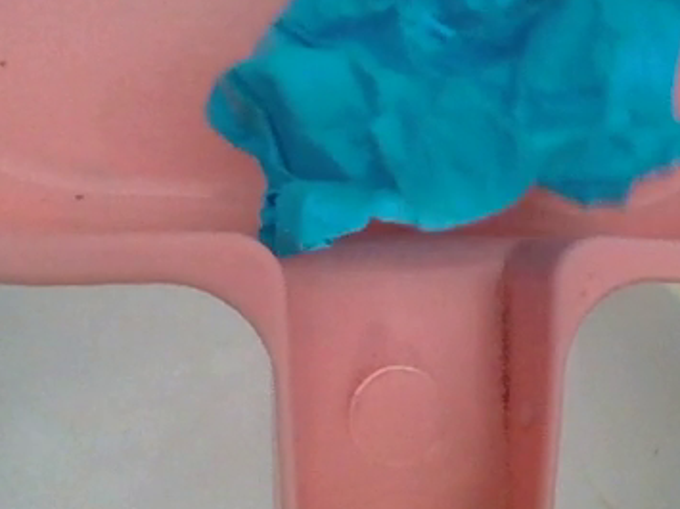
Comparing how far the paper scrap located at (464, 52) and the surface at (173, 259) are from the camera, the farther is the paper scrap located at (464, 52).
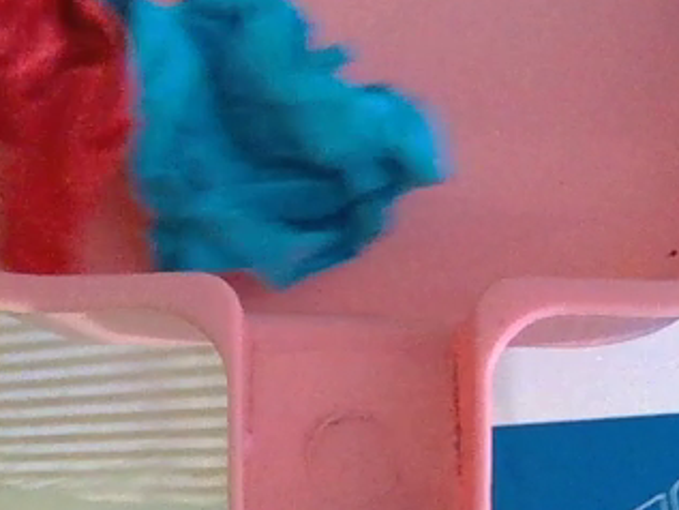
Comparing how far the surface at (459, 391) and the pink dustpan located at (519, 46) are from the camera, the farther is the pink dustpan located at (519, 46).
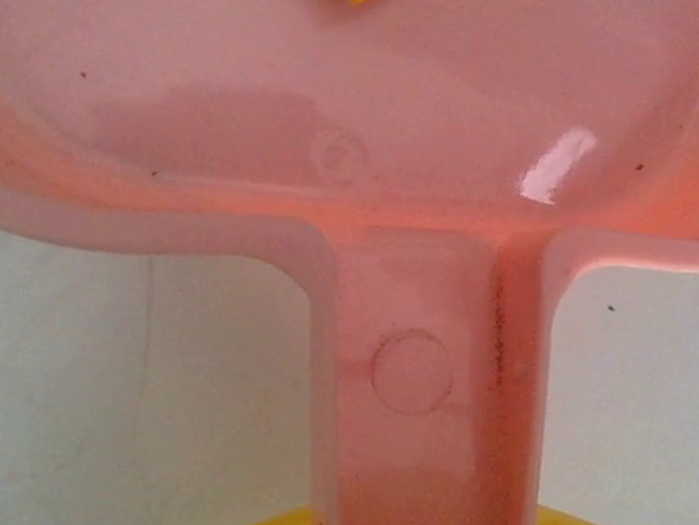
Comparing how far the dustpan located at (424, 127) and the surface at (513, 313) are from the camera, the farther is the dustpan located at (424, 127).
